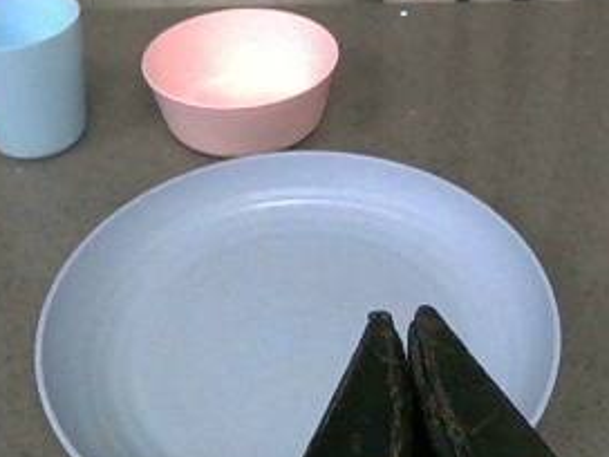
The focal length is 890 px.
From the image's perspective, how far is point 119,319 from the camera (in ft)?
1.372

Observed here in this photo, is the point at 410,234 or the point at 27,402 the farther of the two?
the point at 410,234

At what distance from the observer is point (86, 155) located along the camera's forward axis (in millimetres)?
544

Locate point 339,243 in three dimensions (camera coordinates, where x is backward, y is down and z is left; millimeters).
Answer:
(-458, 7, -18)

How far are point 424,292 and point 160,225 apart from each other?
136mm

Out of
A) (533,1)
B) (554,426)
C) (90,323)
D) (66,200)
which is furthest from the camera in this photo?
(533,1)

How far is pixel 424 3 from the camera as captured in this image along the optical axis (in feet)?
2.262

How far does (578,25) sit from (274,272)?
14.14 inches

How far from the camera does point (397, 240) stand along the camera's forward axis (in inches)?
17.89

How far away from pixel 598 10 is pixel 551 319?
0.387 metres

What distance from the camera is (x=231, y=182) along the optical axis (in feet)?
1.555

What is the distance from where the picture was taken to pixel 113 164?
1.754 feet

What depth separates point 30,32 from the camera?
1.766ft

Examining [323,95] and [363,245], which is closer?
[363,245]

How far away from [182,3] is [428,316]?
2.103ft

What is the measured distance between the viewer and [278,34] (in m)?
0.583

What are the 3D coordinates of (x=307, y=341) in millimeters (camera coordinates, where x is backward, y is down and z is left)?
(-411, 50, -2)

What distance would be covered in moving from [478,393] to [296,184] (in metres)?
0.395

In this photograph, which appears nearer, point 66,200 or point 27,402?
point 27,402

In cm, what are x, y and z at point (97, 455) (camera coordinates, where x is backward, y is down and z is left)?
(-35.2, 8.6, 7.9)

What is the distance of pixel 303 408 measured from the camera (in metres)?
0.383

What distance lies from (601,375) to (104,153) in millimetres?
313

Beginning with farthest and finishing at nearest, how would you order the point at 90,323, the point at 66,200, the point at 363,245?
the point at 66,200
the point at 363,245
the point at 90,323
